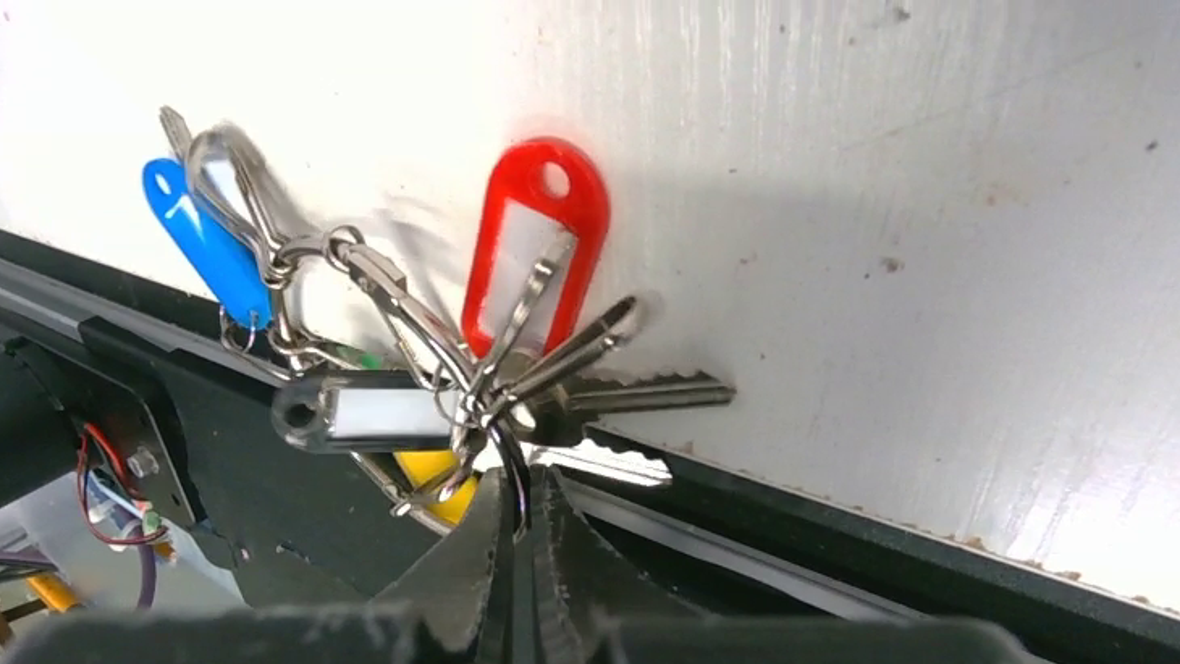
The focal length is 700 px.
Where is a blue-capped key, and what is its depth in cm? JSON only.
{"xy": [223, 259], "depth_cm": 17.4}
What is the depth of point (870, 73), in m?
0.082
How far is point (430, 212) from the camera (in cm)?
13.5
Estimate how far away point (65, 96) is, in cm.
20.1
